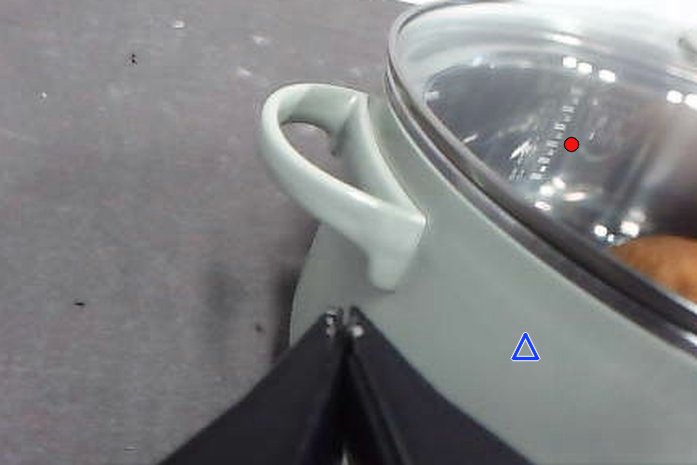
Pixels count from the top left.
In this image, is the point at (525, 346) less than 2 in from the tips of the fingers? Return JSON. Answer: {"result": false}
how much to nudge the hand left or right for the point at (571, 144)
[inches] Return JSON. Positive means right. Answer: {"right_in": 4.2}
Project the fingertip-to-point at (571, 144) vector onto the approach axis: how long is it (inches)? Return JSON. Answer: {"result_in": 9.0}
